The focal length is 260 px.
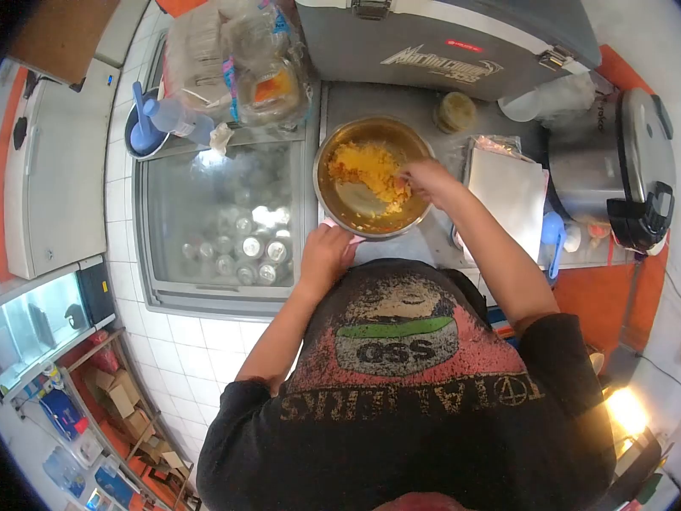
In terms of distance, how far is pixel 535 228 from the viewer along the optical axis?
1.860 ft

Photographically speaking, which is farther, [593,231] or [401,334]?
[593,231]

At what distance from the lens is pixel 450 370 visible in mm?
208

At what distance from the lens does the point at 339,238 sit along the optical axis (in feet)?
1.568

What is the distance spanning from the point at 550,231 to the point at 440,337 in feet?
2.075

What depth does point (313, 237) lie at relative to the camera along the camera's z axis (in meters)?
0.493

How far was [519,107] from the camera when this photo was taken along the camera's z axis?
49.0cm

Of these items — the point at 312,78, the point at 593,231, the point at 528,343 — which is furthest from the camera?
the point at 593,231

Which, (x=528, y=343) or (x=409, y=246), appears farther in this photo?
(x=409, y=246)

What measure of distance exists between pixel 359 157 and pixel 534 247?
532 millimetres

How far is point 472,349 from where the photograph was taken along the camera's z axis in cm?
22.2

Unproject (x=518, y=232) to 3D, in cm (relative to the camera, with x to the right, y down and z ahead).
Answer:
(47.1, -5.9, 58.1)

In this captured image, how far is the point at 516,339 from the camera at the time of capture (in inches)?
11.62

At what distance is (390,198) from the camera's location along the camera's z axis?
578mm

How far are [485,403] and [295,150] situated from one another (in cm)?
61.0

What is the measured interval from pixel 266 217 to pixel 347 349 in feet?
1.961

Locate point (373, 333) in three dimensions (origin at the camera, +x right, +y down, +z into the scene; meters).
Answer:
(0.035, 0.087, 0.280)

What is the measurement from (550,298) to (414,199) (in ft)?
1.202

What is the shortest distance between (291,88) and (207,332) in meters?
1.640

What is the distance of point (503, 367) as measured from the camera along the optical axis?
19.5 centimetres

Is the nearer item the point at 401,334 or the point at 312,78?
the point at 401,334

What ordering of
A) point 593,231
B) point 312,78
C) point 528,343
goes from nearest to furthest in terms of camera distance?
point 528,343 → point 312,78 → point 593,231

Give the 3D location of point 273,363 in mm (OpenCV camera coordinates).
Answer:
(-125, 198, 444)
